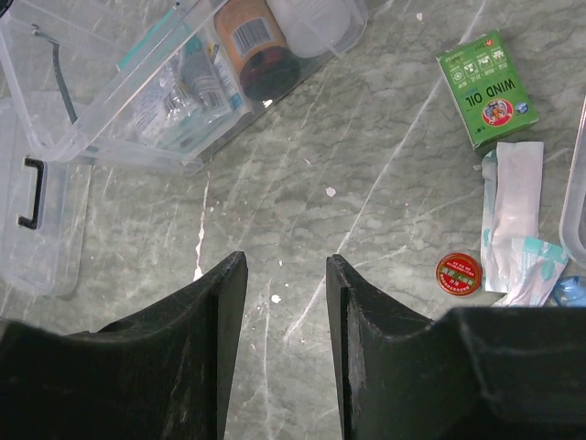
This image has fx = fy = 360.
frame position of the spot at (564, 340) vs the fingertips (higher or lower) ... lower
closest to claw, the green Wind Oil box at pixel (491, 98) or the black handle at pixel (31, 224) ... green Wind Oil box
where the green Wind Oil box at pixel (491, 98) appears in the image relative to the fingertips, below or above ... above
